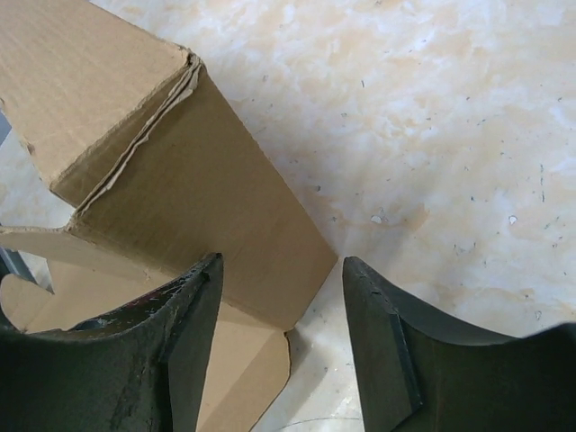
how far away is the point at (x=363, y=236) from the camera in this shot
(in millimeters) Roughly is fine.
256 millimeters.

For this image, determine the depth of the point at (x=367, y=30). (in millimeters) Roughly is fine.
307 millimeters.

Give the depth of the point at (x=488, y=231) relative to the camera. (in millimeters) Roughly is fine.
219 millimeters.

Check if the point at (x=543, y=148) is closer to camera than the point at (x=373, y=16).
Yes.

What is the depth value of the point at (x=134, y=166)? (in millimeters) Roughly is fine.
109 millimeters.

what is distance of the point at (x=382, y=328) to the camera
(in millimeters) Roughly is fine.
90 millimeters.

